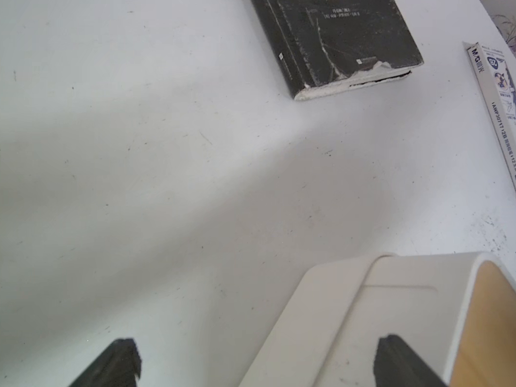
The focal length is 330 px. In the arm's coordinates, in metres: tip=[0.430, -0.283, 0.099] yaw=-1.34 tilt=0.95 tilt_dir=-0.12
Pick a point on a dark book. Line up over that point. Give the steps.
Dark book: at (338, 34)
Going straight down, the gripper lands at: (187, 336)
Offset right in the picture ≈ 0.104 m
Offset up in the picture ≈ 0.211 m
Picture right, in the arm's axes = (cos(yaw), sin(yaw)) = (cos(-1.34), sin(-1.34)) = (0.229, -0.973)
Picture up, in the arm's axes = (-sin(yaw), cos(yaw)) = (0.973, 0.229)
Move = offset right × picture right + offset up × picture up = 0.104 × (0.229, -0.973) + 0.211 × (0.973, 0.229) = (0.229, -0.053) m
Goal = tip + move = (0.430, -0.283) + (0.229, -0.053) = (0.659, -0.336) m
Length of the move = √(0.229² + (-0.053)²) = 0.235 m
Lined up before moving (within 0.02 m)? 0.235 ≥ 0.02, so no
